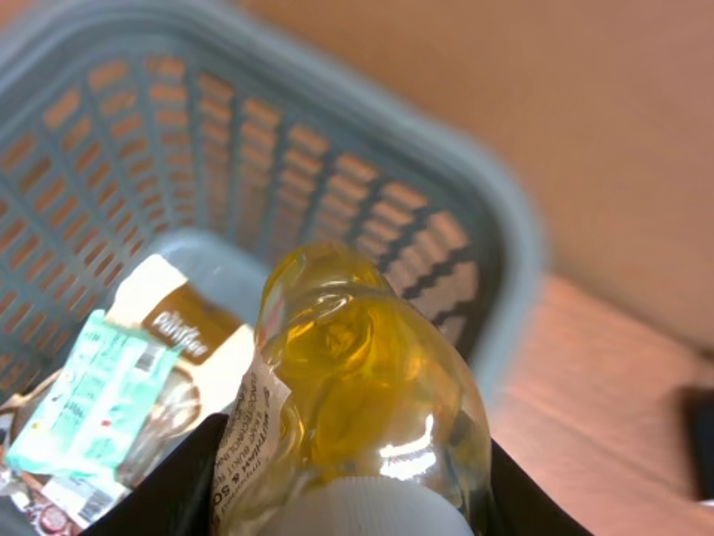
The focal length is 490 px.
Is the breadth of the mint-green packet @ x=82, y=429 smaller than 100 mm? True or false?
True
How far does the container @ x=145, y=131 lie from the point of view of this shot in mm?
Around 347 mm
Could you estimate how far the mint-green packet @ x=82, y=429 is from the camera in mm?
Around 351 mm
